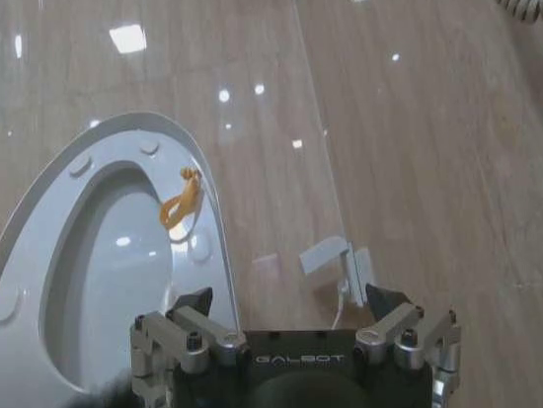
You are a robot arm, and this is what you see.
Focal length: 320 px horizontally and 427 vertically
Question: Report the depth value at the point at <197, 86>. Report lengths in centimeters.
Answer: 97.6 cm.

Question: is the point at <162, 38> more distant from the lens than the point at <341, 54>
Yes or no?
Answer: Yes.

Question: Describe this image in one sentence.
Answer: A wrist camera looks past a two-jaw gripper at a white toilet seat with an orange-yellow strip on its rim, next to a shiny beige tiled surface with a small white object on it.

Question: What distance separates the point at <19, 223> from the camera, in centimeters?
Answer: 57.2 cm.

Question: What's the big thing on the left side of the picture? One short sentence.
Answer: It's a white toilet seat.

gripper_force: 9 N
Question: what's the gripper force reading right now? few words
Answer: 9 N

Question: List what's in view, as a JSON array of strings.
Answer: ["toilet seat", "orange-yellow strip", "small white object", "beige tiles", "gripper"]

